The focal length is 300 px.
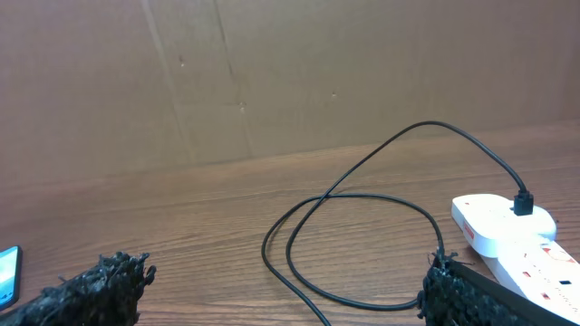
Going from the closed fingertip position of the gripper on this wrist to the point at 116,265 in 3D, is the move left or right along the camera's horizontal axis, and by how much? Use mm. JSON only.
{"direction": "left", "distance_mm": 47}

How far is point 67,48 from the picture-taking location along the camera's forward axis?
0.608 m

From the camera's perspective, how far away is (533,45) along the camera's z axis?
0.516 meters

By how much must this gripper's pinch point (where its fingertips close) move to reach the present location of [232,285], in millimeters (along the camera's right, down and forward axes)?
(-63, 109, 245)

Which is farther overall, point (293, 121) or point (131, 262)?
point (293, 121)

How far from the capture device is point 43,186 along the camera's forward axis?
75.7cm

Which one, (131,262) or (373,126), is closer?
(131,262)

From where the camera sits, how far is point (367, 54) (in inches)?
21.75

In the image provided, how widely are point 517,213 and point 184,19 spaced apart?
23.54 inches

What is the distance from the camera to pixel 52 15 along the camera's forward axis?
58.5 centimetres

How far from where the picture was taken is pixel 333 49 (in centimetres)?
55.5

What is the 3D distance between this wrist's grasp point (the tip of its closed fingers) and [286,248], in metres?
0.290

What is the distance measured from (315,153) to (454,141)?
0.269 m

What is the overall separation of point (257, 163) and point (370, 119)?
252 millimetres

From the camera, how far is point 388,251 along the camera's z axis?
1.129 ft

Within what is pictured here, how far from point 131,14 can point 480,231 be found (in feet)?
2.194

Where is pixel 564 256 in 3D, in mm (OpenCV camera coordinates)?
(253, 87, 267)

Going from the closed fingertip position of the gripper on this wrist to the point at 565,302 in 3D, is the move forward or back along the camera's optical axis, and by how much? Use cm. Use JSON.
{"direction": "forward", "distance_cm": 13.4}

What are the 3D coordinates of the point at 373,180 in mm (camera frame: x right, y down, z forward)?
(144, 31, 491)

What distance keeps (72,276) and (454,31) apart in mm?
724

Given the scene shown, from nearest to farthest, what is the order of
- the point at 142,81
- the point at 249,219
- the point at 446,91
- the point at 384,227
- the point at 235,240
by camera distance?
the point at 384,227 → the point at 235,240 → the point at 249,219 → the point at 446,91 → the point at 142,81

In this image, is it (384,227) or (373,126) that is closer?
(384,227)

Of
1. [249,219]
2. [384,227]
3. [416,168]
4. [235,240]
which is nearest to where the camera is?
[384,227]

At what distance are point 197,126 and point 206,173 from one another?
0.107 meters

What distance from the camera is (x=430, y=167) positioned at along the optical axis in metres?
0.494

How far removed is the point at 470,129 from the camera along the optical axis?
0.589m

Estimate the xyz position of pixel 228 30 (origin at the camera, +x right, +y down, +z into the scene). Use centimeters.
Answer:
(-11.2, -25.2, 56.1)
